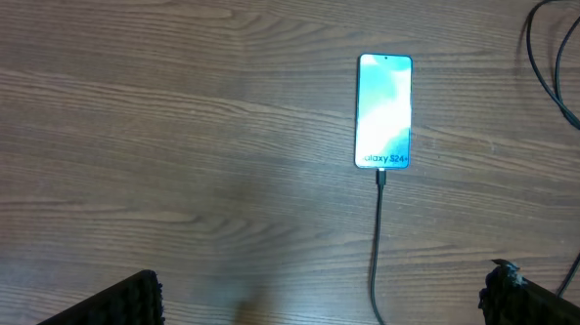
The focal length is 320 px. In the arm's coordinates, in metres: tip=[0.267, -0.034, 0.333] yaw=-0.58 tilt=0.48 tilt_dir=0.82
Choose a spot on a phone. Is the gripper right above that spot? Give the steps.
Phone: at (385, 69)
Spot straight below the gripper: (291, 204)
Offset right in the image ≈ 0.128 m
Offset up in the image ≈ 0.186 m
Image right, in the arm's axes = (cos(yaw), sin(yaw)) = (cos(-0.58), sin(-0.58)) = (0.836, -0.548)
Image up, in the arm's axes = (-sin(yaw), cos(yaw)) = (0.548, 0.836)
Move = offset right · image right + offset up · image up = 0.128 · (0.836, -0.548) + 0.186 · (0.548, 0.836) = (0.209, 0.085) m
New position = tip + move = (0.267, -0.034) + (0.209, 0.085) = (0.476, 0.051) m
Length of the move = √(0.209² + 0.085²) = 0.226 m
Lined up (within 0.02 m)? 0.226 ≥ 0.02, so no
